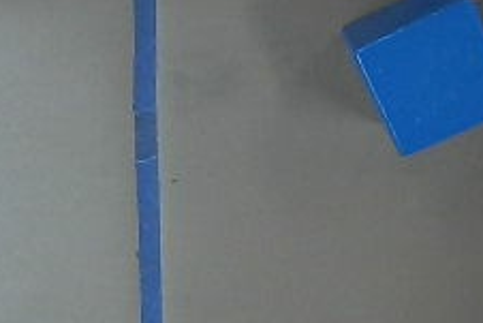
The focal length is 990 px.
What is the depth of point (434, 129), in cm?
39.2
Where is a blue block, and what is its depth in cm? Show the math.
Position in the image: (426, 56)
Opposite edges: (401, 2), (459, 131)
Span in pixels = √((459 - 401)² + (131 - 2)²) = 141 px
Actual span ≈ 5.8 cm
Distance = focal length × actual span / span in pixels = 990 × 5.8 / 141 = 40.7 cm
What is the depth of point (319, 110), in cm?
44.3
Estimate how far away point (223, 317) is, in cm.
46.7
